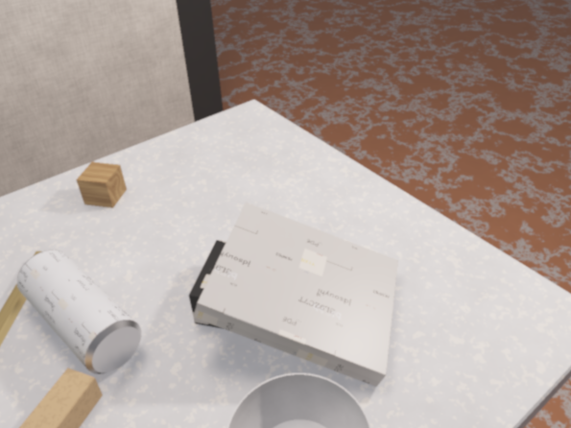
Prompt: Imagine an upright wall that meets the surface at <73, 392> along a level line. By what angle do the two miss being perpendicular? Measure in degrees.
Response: 0

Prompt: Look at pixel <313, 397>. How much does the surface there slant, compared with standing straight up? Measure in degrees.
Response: 23

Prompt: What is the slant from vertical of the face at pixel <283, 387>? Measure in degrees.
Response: 16

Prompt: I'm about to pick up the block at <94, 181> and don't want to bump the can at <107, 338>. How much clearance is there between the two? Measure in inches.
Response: 4.5

